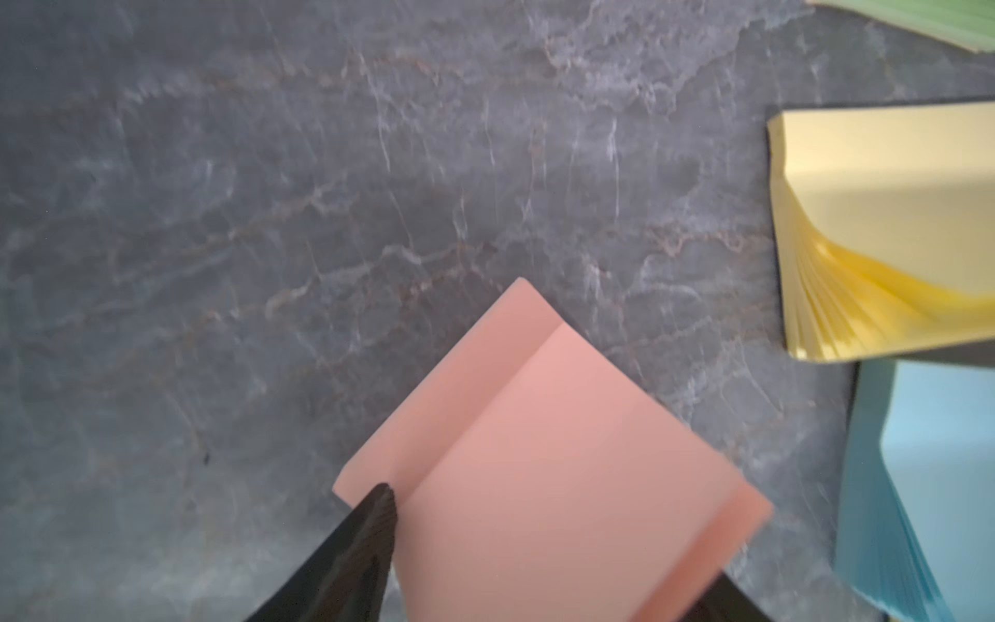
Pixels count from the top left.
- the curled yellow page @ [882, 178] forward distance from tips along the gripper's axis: 5.7 cm
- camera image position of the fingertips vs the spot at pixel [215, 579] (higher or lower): higher
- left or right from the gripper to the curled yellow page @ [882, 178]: right
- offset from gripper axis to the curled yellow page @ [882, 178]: right by 12.4 cm and up by 7.2 cm
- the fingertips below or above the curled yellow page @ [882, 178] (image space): below
